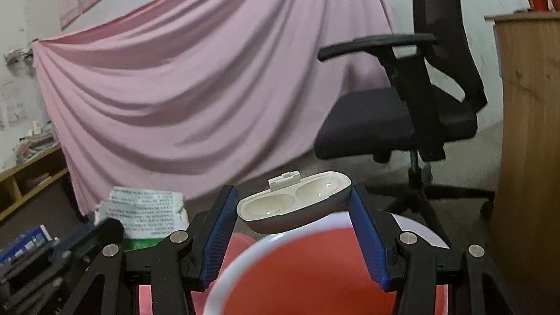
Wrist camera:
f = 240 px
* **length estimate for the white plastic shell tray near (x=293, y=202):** 5 cm
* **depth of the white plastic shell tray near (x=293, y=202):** 11 cm
